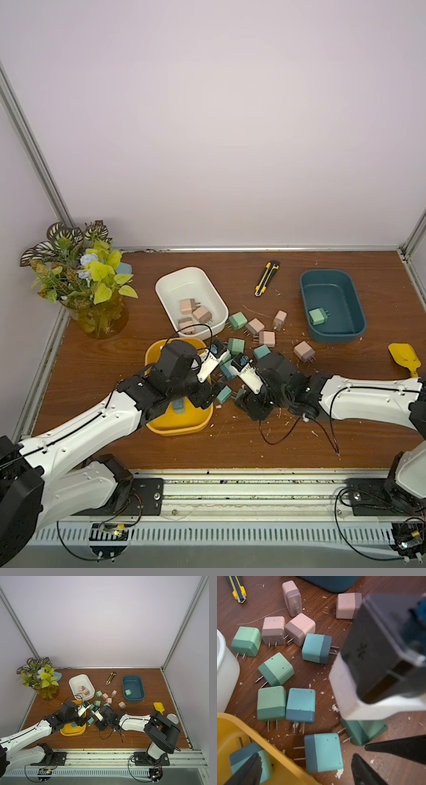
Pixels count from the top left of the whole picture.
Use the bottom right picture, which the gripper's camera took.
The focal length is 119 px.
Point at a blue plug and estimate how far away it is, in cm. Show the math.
Position in the image: (325, 752)
Edge pixels: (305, 754), (341, 750)
Apparent size = sqrt((341 - 305)^2 + (754 - 750)^2) = 36 px
Actual size: about 4.4 cm
Distance from the camera = focal length * actual size / apparent size = 119 * 4.4 / 36 = 14.5 cm
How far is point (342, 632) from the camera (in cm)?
24.0
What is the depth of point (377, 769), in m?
0.160
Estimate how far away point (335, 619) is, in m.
0.252
